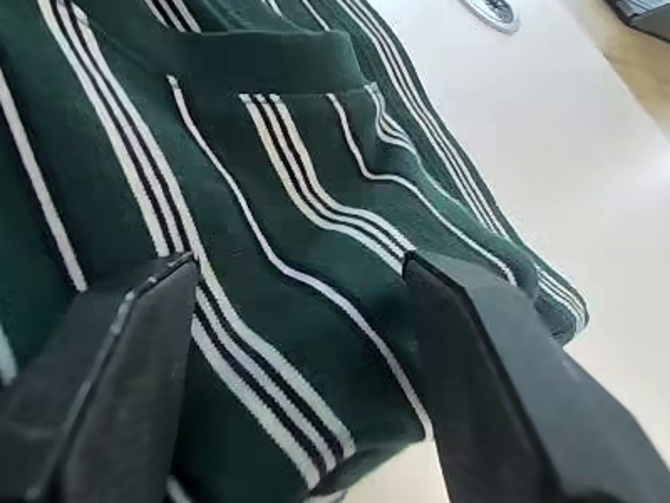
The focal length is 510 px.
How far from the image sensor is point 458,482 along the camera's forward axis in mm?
78

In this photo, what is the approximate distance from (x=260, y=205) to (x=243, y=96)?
0.034 m

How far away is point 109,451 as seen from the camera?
60 millimetres

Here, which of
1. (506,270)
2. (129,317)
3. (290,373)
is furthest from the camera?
(506,270)

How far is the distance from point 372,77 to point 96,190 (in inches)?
4.50

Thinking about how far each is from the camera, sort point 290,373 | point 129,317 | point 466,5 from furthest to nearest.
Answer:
point 466,5, point 290,373, point 129,317

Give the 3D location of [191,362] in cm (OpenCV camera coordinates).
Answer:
(-2.6, 2.0, 9.0)

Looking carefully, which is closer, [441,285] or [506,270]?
[441,285]

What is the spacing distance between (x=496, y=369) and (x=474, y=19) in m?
0.276

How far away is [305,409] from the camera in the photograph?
0.092m

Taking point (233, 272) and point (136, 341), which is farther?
point (233, 272)

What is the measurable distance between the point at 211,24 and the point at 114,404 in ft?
0.374

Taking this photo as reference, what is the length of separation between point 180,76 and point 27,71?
38 millimetres

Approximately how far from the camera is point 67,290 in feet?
0.277

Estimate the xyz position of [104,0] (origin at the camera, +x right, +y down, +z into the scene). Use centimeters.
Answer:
(-5.8, -6.3, 12.3)

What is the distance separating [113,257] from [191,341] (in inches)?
0.85

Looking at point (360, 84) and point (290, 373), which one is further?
point (360, 84)

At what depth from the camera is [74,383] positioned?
59 mm

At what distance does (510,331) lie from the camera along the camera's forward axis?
0.069 meters

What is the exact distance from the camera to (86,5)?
4.71 inches

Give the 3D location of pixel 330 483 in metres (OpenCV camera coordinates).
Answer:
(-0.001, 0.041, 0.090)

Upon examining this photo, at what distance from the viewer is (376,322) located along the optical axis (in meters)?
0.108

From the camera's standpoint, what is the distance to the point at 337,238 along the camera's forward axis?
123mm
